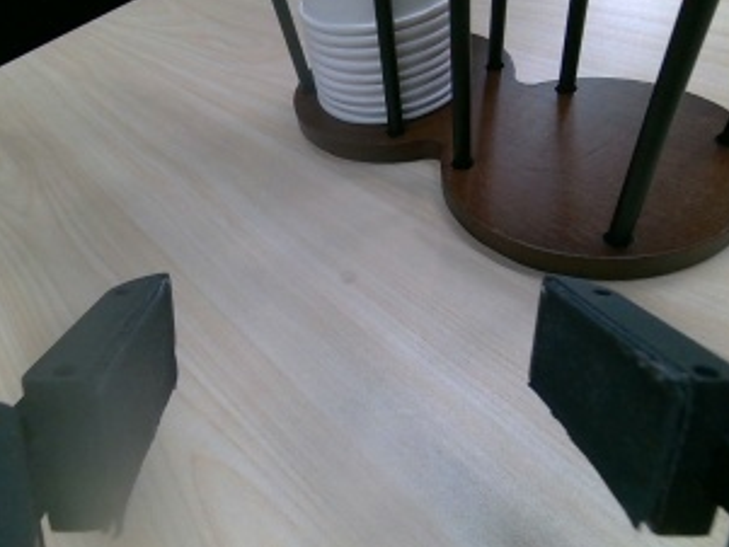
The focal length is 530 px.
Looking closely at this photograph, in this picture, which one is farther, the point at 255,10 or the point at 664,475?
the point at 255,10

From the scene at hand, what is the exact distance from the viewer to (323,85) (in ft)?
0.79

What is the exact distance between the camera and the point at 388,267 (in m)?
0.20

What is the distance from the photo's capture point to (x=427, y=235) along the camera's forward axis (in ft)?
0.67

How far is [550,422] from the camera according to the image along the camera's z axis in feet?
0.49

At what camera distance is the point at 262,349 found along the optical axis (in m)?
0.18

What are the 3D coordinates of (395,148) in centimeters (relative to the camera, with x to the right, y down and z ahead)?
(1.3, -5.4, 23.1)

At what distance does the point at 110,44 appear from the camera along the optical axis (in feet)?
1.29

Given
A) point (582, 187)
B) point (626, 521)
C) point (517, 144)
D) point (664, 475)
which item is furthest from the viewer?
point (517, 144)

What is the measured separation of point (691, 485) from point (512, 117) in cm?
18.2

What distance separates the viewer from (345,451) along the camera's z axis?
0.15 metres

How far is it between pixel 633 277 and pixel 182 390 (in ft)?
0.50

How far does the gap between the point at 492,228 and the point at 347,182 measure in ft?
0.24

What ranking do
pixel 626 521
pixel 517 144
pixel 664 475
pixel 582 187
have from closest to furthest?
pixel 664 475
pixel 626 521
pixel 582 187
pixel 517 144

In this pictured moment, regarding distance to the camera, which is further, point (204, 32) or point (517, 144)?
point (204, 32)

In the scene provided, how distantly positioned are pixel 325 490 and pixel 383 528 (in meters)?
0.02

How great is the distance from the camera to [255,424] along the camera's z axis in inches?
6.34

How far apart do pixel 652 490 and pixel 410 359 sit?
9.7 centimetres

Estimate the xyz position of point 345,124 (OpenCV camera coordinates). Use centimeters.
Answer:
(-0.9, -6.9, 24.3)

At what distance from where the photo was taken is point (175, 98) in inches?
12.42

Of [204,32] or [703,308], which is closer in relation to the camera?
[703,308]

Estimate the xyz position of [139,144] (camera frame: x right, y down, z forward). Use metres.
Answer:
(-0.127, -0.073, 0.284)

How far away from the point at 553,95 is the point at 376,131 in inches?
3.00
